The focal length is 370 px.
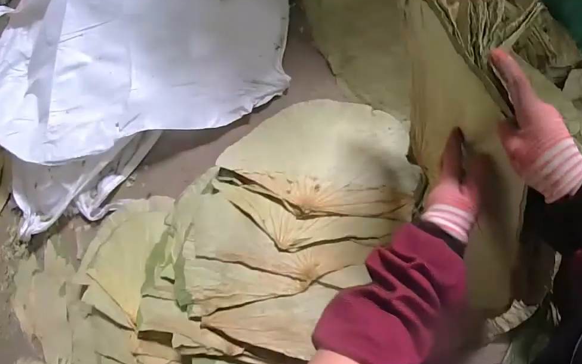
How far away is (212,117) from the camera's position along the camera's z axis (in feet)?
2.763

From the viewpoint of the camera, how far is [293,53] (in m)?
0.888

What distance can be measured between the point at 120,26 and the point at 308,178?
0.694 m

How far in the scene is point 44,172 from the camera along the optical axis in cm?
88.8

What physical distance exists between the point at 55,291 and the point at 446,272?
0.981 metres

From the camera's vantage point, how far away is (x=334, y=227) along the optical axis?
66.6cm

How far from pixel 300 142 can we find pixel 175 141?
1.083 feet

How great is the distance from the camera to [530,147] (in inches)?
10.76

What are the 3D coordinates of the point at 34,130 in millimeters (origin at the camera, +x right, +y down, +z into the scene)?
(-756, -171, 883)

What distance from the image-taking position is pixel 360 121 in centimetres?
76.3

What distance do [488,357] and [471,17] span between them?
24.12 inches

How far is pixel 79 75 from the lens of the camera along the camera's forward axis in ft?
2.903

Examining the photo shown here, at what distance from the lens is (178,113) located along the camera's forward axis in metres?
0.841

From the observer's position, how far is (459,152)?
418mm

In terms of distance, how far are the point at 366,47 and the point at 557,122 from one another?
60.1 cm

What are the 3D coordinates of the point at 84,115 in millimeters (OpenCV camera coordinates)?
(-551, -186, 858)

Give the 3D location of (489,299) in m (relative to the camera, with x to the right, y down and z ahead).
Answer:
(0.271, 0.158, 0.434)
